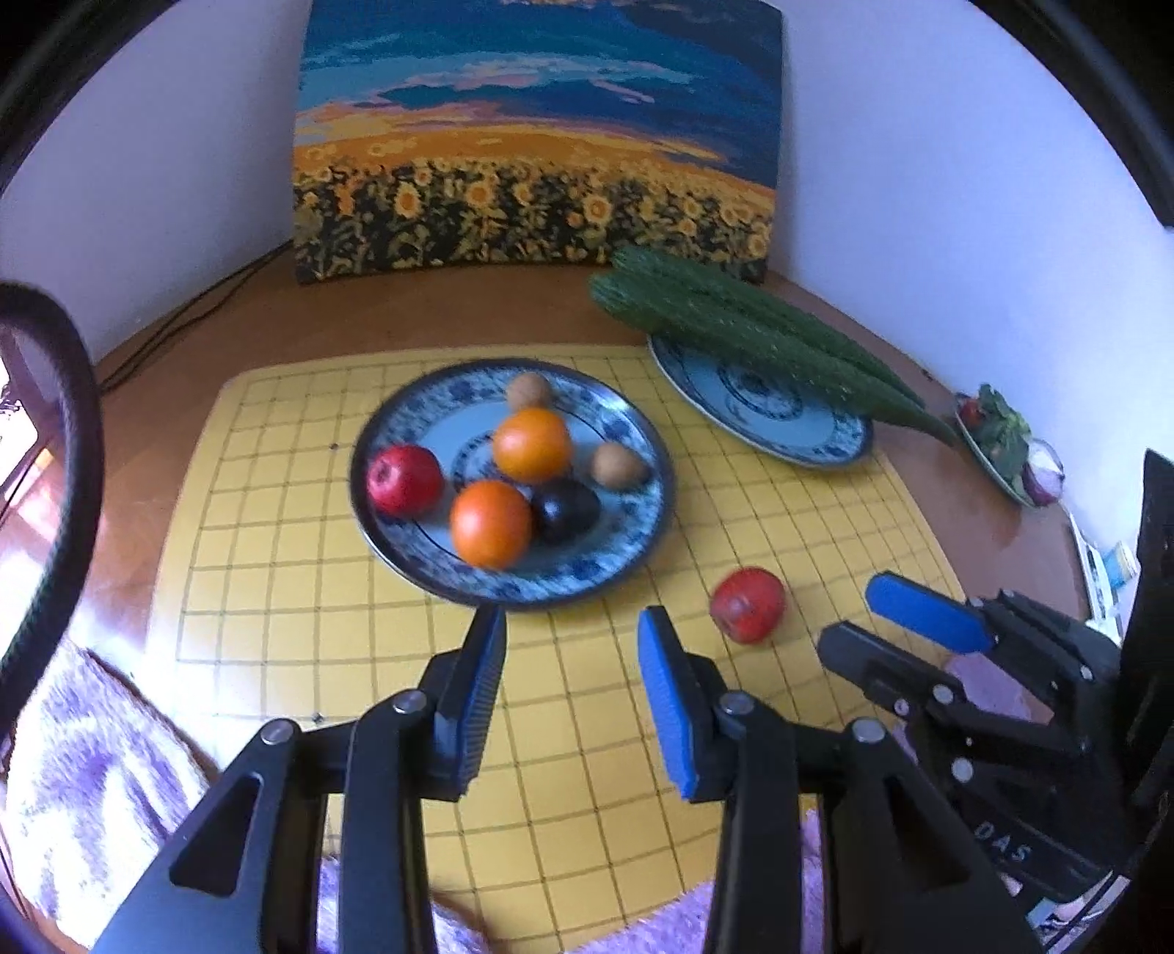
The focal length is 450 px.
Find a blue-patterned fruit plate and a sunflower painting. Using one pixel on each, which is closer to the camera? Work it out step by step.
Blue-patterned fruit plate: pixel (450, 412), depth ≈ 22.6 cm
Sunflower painting: pixel (458, 130), depth ≈ 27.6 cm
Comparison: 22.6 < 27.6
Closer: blue-patterned fruit plate
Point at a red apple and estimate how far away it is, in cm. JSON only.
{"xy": [748, 604], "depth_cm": 15.9}
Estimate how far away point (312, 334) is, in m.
0.269
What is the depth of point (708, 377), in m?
0.283
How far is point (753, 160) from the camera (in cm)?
35.4
